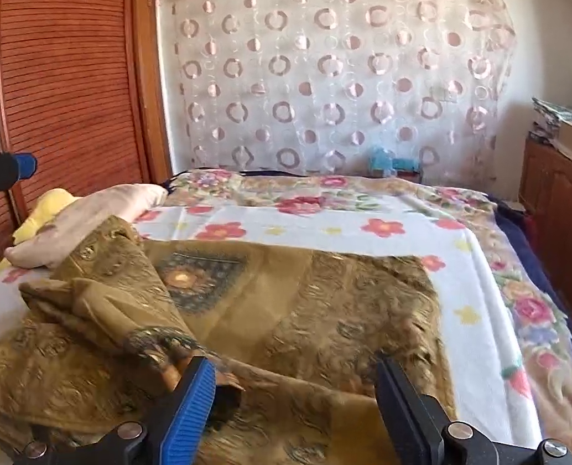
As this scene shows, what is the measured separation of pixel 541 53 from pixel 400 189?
1.499 metres

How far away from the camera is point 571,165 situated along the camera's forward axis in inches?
46.46

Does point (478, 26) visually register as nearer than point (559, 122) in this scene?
No

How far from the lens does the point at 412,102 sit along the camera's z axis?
1.863 metres

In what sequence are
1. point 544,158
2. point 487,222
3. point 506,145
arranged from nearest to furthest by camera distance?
point 487,222 < point 544,158 < point 506,145

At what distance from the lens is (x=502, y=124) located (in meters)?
1.727

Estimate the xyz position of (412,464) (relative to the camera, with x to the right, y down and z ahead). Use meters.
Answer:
(0.029, 0.052, 0.061)

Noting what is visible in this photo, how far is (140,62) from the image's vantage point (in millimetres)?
1274

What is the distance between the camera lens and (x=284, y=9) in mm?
1814

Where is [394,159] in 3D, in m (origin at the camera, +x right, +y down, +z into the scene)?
(0.641, -0.448, 1.945)

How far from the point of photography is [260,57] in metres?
1.979

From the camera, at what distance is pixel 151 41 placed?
6.447 feet

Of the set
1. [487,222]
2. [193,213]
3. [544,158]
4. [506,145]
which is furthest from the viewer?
[506,145]

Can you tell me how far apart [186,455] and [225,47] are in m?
2.352

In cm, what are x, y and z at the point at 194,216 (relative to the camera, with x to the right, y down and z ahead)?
(-12.4, -2.4, 45.2)

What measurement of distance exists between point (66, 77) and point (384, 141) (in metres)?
1.737

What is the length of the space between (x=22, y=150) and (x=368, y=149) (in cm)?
182.7

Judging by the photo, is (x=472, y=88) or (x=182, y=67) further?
(x=182, y=67)

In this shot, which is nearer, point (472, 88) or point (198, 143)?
point (472, 88)

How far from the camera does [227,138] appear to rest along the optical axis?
2256 mm

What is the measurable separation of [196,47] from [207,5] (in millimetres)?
314

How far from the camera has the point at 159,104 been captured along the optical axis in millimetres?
2199

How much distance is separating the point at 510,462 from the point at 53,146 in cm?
126.6
